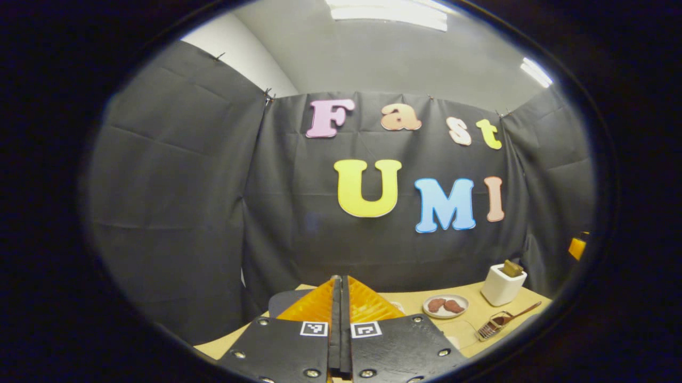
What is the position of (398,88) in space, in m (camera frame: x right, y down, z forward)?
(0.951, -1.949, 2.173)

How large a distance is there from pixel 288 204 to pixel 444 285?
3.454ft

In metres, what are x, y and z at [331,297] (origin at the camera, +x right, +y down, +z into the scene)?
(-0.007, 0.091, 0.109)

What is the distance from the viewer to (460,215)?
2.514 feet

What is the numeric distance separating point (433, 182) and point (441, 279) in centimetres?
63.0

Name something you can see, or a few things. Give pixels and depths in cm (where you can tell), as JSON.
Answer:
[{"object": "rice cooker", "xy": [280, 301], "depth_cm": 34.1}, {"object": "wooden spoon", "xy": [502, 321]}]

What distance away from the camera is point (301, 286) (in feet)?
2.67

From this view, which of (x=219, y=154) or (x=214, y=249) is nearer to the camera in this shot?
(x=214, y=249)

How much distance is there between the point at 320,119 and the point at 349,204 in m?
0.67

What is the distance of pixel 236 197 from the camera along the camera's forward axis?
0.88 metres

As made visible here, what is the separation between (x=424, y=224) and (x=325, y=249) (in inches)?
20.91

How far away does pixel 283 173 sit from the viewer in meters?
0.97

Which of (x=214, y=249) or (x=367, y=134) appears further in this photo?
(x=367, y=134)

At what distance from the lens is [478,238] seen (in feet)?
2.38

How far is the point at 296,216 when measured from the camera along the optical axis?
88.9 cm

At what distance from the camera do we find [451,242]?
74.8 cm

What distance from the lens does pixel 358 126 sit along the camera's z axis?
0.98 m

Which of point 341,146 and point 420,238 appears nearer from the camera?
point 420,238
